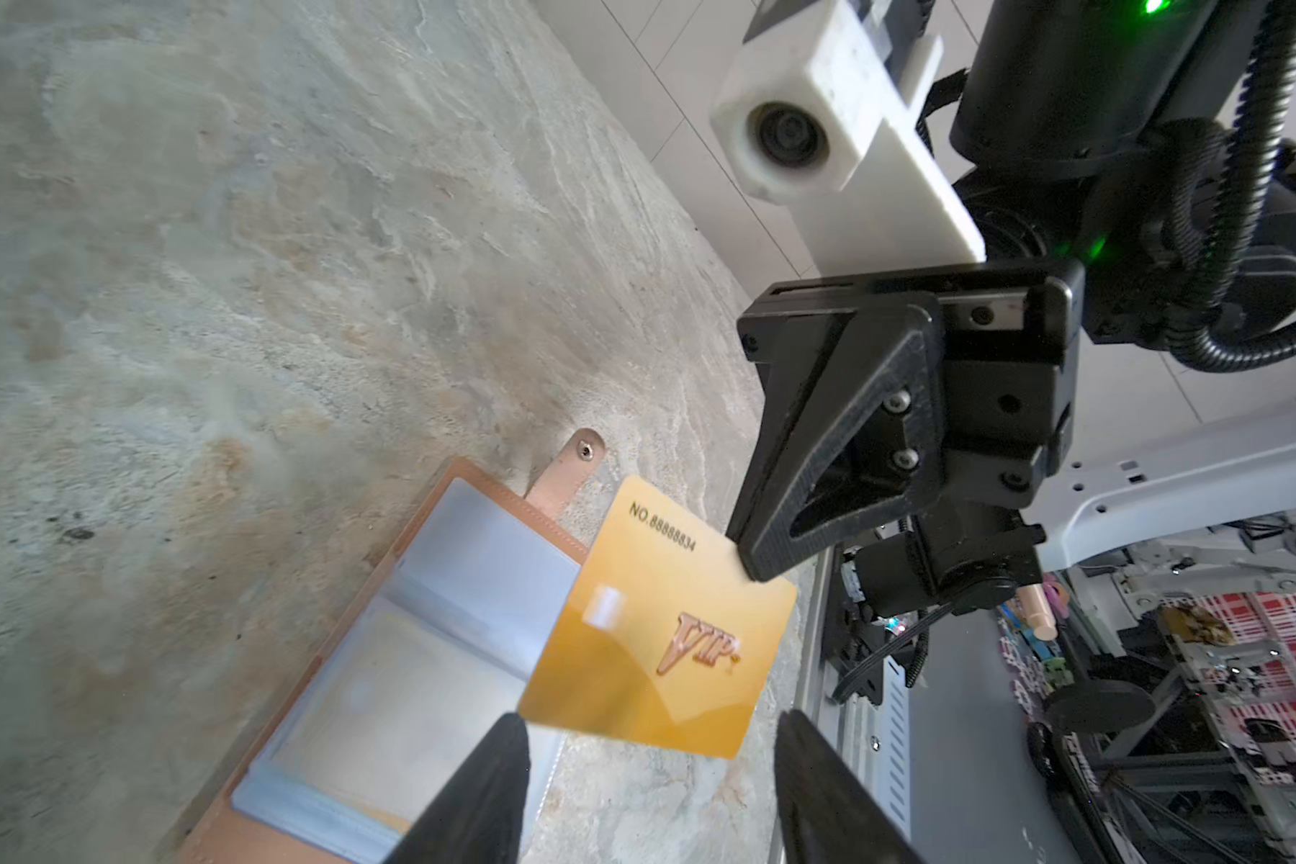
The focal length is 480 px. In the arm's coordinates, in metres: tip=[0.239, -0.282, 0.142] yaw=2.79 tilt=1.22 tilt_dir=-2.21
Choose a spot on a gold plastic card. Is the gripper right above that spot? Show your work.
Gold plastic card: pixel (657, 628)
Spot straight below the gripper: (421, 794)
Error right in the picture ≈ 0.012 m
Error up in the picture ≈ 0.026 m
Picture right, in the arm's axes = (cos(yaw), sin(yaw)) = (cos(2.79), sin(2.79)) = (-0.939, 0.344)
Picture up, in the arm's axes = (-sin(yaw), cos(yaw)) = (-0.344, -0.939)
Move = error right × picture right + error up × picture up = 0.012 × (-0.939, 0.344) + 0.026 × (-0.344, -0.939) = (-0.020, -0.020) m
Goal = tip + move = (0.239, -0.282) + (-0.020, -0.020) = (0.219, -0.302) m
Length of the move = √((-0.020)² + (-0.020)²) = 0.028 m
Lined up (within 0.02 m)? 0.028 ≥ 0.02, so no
